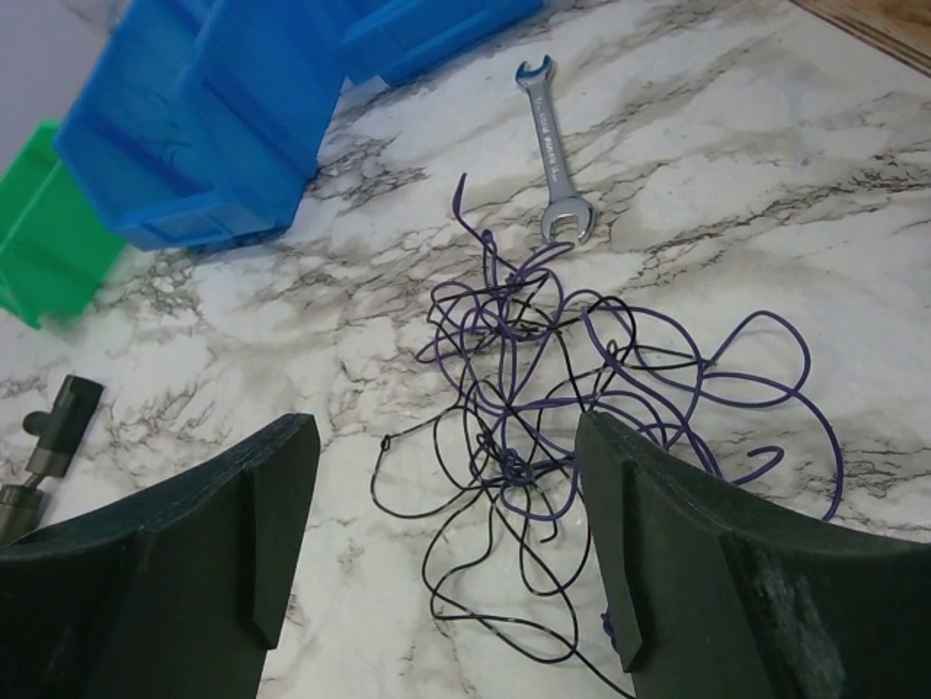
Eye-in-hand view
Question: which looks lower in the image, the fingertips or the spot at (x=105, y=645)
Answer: the spot at (x=105, y=645)

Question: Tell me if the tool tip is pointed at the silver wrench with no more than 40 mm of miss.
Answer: no

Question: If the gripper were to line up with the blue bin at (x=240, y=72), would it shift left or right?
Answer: left

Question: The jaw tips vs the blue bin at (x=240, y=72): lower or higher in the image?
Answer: lower

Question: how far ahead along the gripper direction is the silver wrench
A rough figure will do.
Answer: 170 mm

